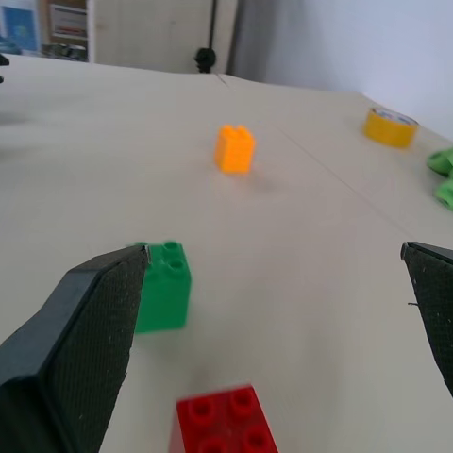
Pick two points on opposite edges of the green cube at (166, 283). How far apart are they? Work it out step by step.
True size ~ 5.0 cm
Opposite edges: (160, 329), (173, 241)
Size in pixels = sqrt((173 - 160)**2 + (329 - 241)**2) = 89 px
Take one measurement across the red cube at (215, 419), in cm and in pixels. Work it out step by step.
True size ~ 3.3 cm
Opposite edges: (175, 419), (265, 419)
Size in pixels = 265 - 175 = 90 px
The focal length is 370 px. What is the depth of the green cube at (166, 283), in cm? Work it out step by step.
Depth = focal length * true size / size in pixels = 370 * 5.0 / 89 = 20.8 cm
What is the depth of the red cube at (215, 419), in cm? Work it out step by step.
Depth = focal length * true size / size in pixels = 370 * 3.3 / 90 = 13.6 cm
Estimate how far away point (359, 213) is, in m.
0.384
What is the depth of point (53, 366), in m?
0.056
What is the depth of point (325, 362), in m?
0.212
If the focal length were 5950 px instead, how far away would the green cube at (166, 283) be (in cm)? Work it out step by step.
Depth = focal length * true size / size in pixels = 5950 * 5.0 / 89 = 334.3 cm
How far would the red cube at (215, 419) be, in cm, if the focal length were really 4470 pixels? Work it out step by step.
Depth = focal length * true size / size in pixels = 4470 * 3.3 / 90 = 163.9 cm
